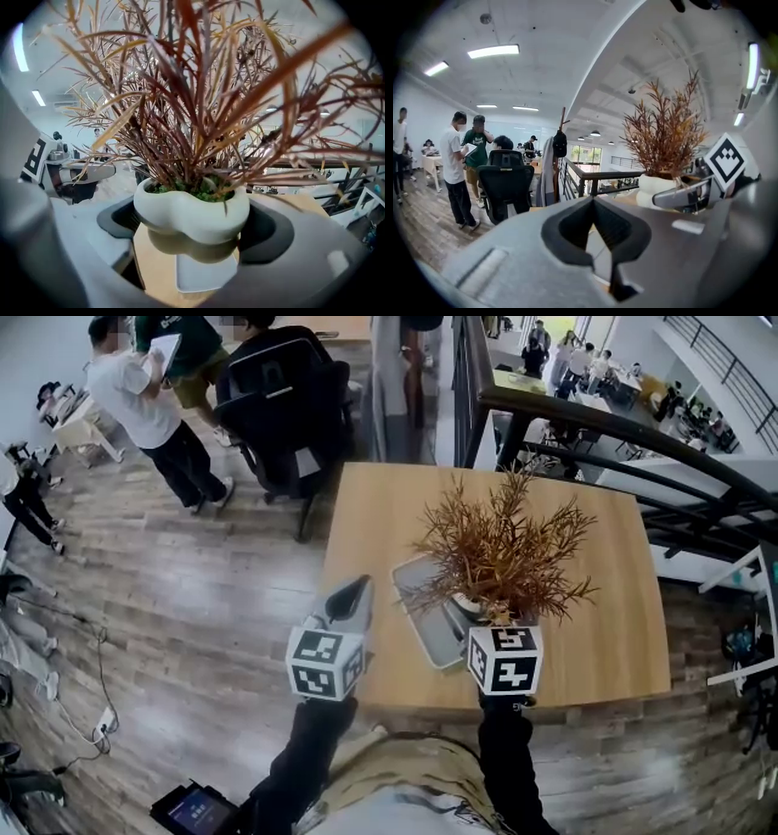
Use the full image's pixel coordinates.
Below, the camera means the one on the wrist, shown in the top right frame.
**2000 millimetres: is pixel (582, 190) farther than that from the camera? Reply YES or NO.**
NO

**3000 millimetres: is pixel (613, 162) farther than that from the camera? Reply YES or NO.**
YES

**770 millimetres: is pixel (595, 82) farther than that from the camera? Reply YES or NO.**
YES

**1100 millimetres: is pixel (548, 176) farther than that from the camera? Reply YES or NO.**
NO

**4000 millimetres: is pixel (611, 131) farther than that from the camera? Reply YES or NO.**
YES

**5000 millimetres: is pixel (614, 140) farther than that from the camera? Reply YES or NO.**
YES

